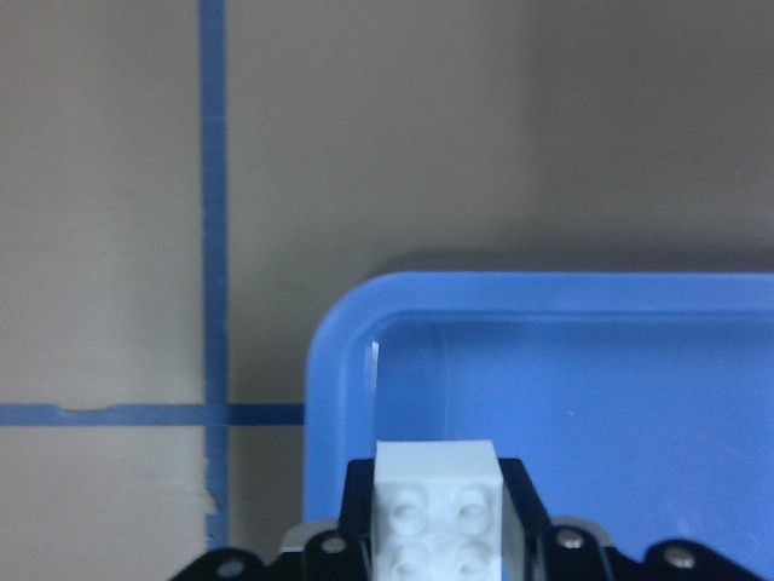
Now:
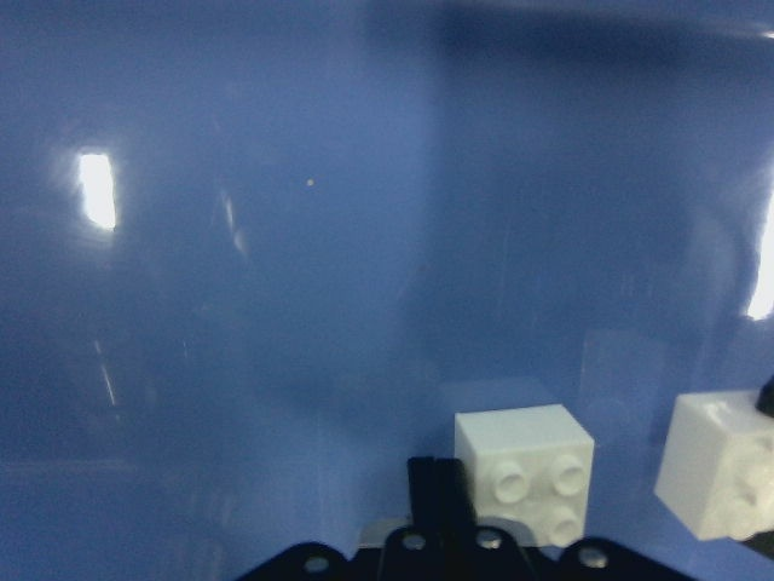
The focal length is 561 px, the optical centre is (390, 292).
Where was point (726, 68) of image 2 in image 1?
out of view
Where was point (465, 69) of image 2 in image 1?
[664, 353]
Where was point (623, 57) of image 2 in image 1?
[754, 341]
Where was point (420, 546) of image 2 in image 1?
on the gripper
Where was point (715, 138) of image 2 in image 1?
out of view
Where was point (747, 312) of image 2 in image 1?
out of view
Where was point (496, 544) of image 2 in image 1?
on the gripper
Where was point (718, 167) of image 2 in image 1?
out of view
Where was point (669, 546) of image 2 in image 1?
out of view
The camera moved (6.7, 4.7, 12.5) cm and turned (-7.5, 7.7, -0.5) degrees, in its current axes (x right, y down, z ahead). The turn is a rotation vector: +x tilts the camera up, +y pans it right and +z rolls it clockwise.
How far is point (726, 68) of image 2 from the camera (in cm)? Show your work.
Same point in image 1: out of view, so can't triangulate
Depth by eye ≈ 14.2 cm
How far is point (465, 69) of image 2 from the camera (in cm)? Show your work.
Same point in image 1: (664, 353)
Lens distortion: small
Without the rotation = (664, 353) rotated by (7.5, -7.7, 0.5) degrees = (574, 280)
Disparity in y = 280 − 69 = 211 px
Pixels from centre = 280 − 292 = -12 px
Depth = (focal length × move down − pixels from centre × move ahead) ÷ disparity = (561 × 4.7 − (-12) × 12.5) ÷ 211 = (2636.7 − (-150)) ÷ 211 = 2786.7 ÷ 211 = 13.2 cm
